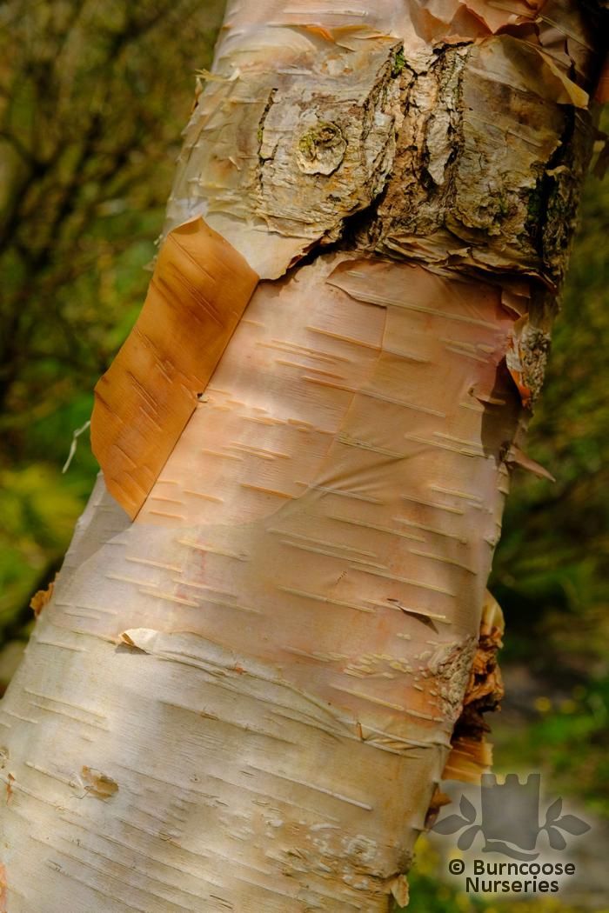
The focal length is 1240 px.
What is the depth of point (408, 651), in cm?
47.2
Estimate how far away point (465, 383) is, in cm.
48.2
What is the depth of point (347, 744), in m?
0.463
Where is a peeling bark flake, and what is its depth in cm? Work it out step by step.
Position in the image: (168, 359)
Edges: (110, 493), (220, 236)
Span in pixels = √((220 − 110)² + (493 − 236)²) = 280 px
Physical span ≈ 11.0 cm
Depth = focal length × physical span / span in pixels = 1240 × 11.0 / 280 = 48.7 cm
